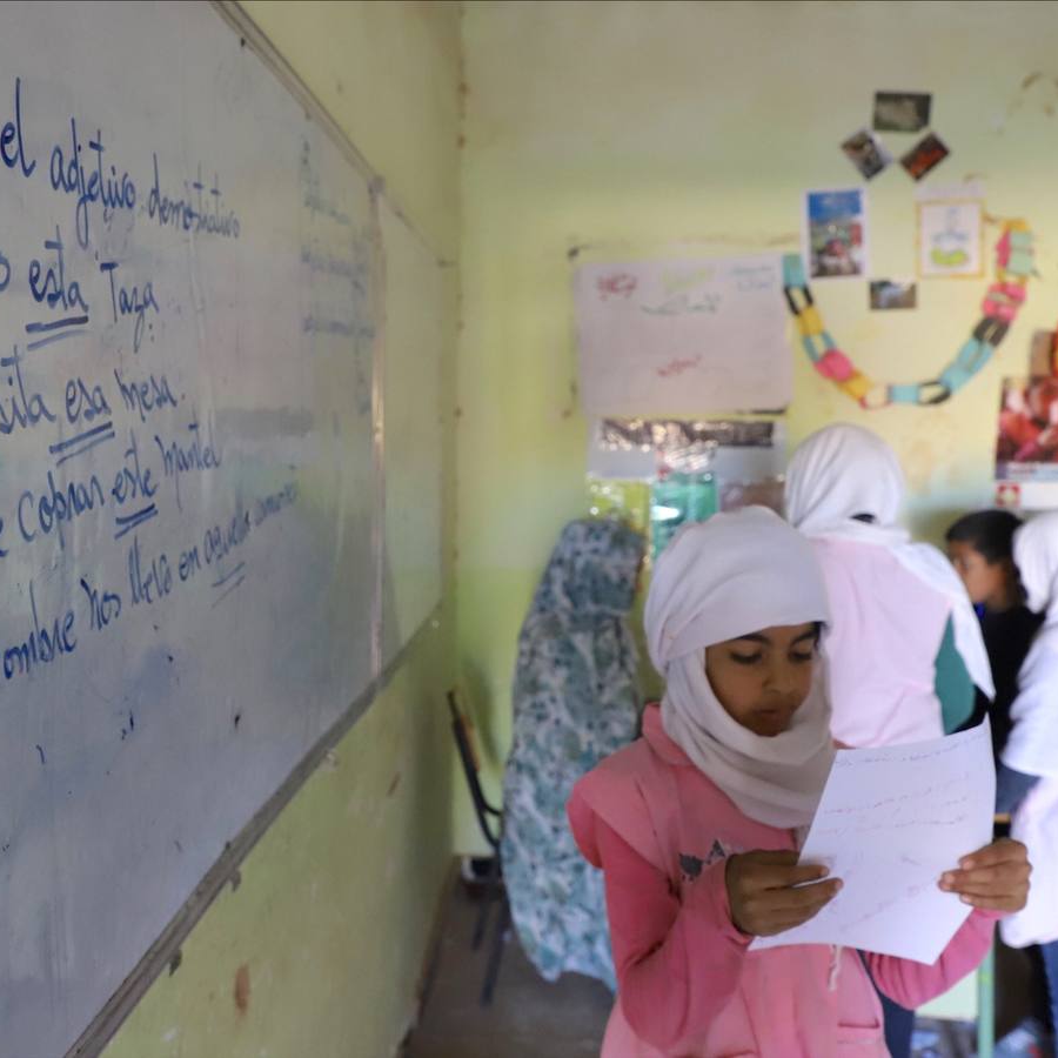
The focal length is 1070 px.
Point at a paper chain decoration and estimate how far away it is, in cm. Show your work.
Location: (965, 356)
Opposite edges: (810, 360), (1025, 298)
Size in the image = √((1025 - 810)² + (360 - 298)²) = 224 px
True size ≈ 53.7 cm
Distance = focal length · true size / size in the image = 1070 · 53.7 / 224 = 256.5 cm
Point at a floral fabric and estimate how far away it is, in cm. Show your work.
Location: (568, 742)
Opposite edges: (546, 976), (591, 520)
Size in the image = √((591 - 546)² + (976 - 520)²) = 458 px
True size ≈ 94.6 cm
Distance = focal length · true size / size in the image = 1070 · 94.6 / 458 = 221.0 cm
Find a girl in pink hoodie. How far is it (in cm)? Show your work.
Location: (747, 824)
Opposite edges: (707, 522), (776, 1057)
Size in the image = √((776 - 707)² + (1057 - 522)²) = 539 px
True size ≈ 62.0 cm
Distance = focal length · true size / size in the image = 1070 · 62.0 / 539 = 123.1 cm
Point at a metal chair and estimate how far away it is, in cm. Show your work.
Location: (494, 862)
Opposite edges: (452, 690), (490, 1004)
Size in the image = √((490 - 452)² + (1004 - 690)²) = 316 px
True size ≈ 77.7 cm
Distance = focal length · true size / size in the image = 1070 · 77.7 / 316 = 263.1 cm
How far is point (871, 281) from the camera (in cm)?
257.7
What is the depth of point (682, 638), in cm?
130.6
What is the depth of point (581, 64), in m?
2.57
